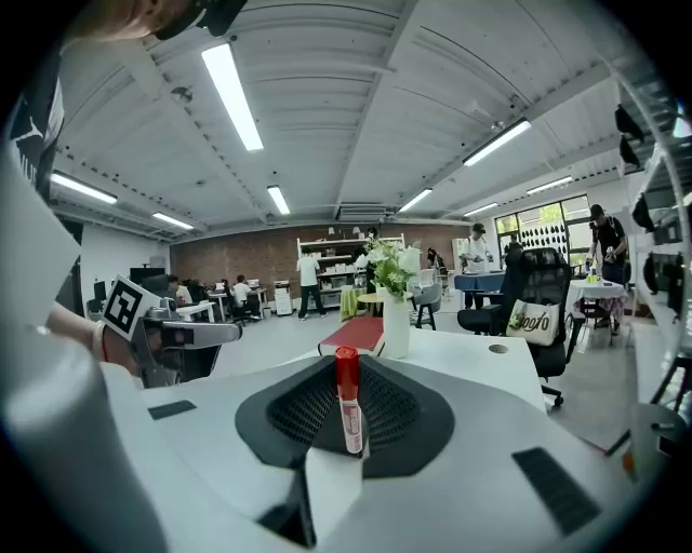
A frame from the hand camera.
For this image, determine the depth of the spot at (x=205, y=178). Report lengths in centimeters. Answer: 213.6 cm
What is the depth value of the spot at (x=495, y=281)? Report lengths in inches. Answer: 71.8 in
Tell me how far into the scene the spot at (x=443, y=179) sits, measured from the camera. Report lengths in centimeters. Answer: 277.9 cm
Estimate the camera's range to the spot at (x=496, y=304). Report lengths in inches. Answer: 41.7 in
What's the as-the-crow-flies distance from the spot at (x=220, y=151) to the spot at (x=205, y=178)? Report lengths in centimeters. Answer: 81.5 cm
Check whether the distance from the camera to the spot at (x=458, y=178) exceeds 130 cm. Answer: yes
